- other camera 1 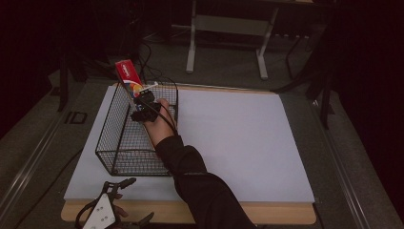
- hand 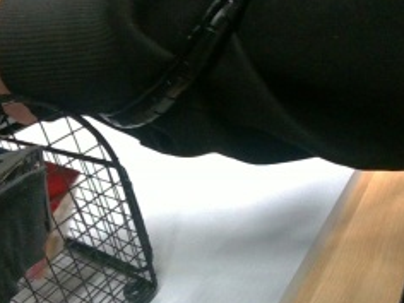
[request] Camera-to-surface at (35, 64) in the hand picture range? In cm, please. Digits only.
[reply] 15.3
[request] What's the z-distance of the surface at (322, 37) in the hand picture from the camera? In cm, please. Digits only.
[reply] 14.6
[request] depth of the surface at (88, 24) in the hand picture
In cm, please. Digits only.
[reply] 15.1
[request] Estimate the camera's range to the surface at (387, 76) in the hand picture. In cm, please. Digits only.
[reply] 14.3
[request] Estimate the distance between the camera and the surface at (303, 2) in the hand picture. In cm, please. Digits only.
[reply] 14.7
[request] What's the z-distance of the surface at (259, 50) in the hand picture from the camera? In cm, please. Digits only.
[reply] 15.7
